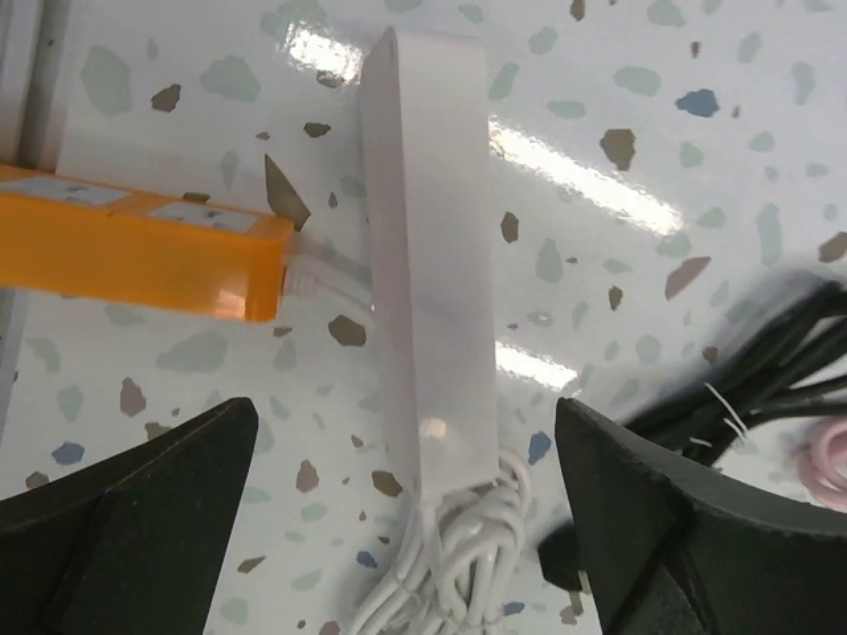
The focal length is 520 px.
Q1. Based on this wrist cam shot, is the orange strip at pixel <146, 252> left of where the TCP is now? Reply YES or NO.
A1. YES.

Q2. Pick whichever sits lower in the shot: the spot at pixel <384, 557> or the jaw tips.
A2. The spot at pixel <384, 557>.

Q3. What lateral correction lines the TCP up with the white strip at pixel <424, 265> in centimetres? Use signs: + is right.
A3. 0.6

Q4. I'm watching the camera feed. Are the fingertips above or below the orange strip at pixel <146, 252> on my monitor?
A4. Below.

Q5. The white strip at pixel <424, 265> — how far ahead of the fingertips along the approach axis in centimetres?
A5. 4.5

